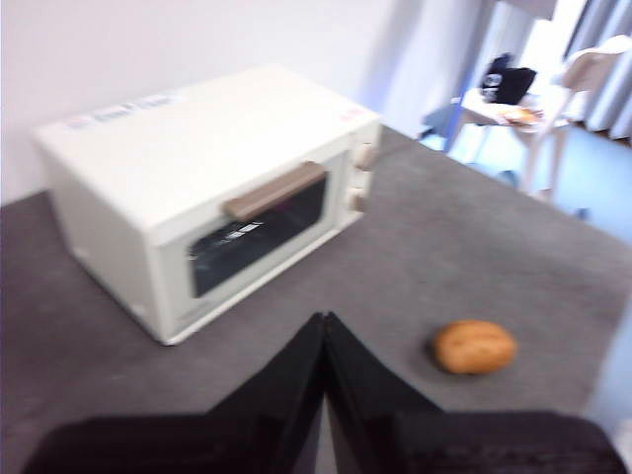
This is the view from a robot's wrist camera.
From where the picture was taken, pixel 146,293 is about 461 mm away.
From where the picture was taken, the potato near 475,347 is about 522 mm away.
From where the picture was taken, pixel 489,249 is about 737 mm away.
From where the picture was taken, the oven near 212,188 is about 436 mm away.
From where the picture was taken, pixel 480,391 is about 537 mm away.
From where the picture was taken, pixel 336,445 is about 105 mm away.
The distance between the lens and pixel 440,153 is 956 mm.
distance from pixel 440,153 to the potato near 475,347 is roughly 536 mm
